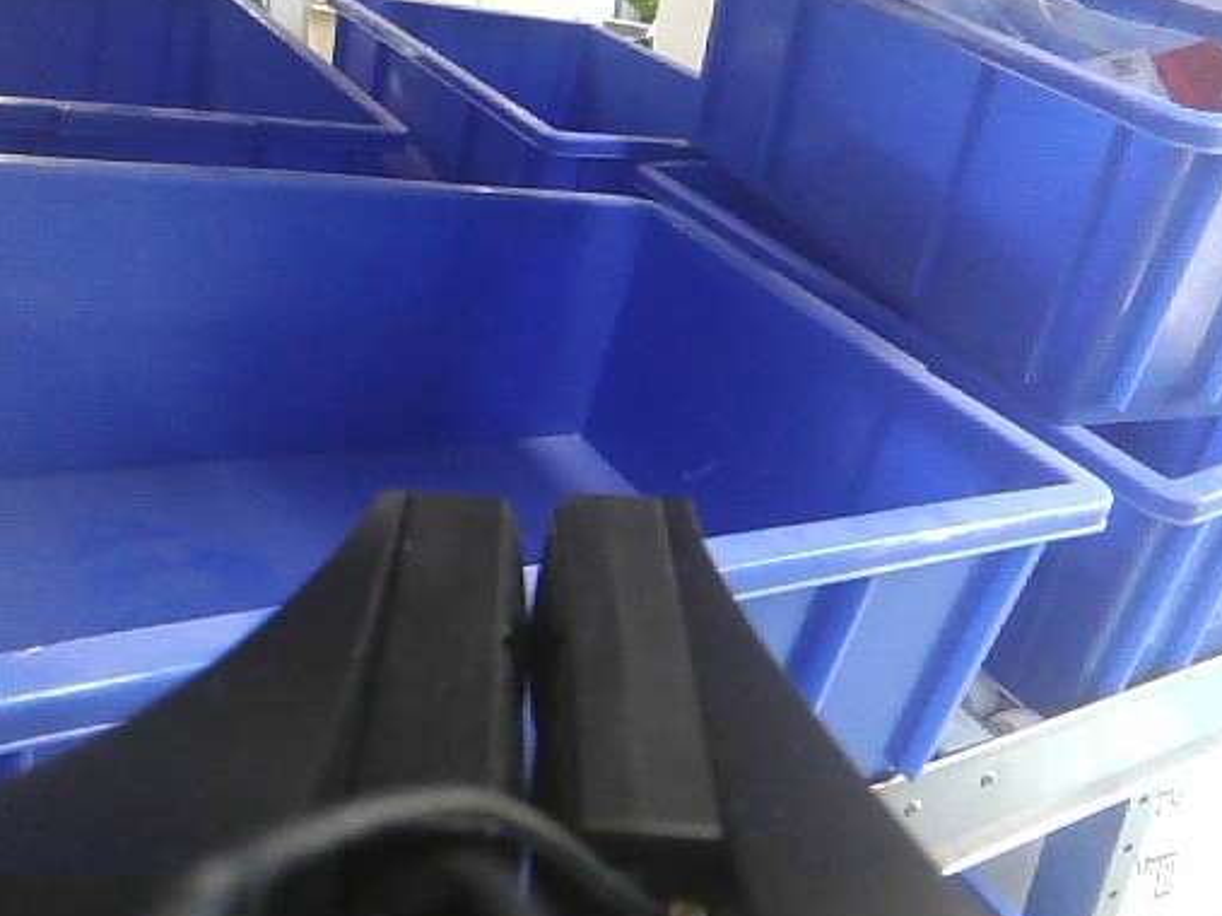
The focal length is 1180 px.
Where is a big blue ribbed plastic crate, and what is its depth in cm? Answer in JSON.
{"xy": [1093, 235], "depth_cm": 60.6}
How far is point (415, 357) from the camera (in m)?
0.701
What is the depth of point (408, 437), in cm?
71.8
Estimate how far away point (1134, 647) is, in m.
0.646
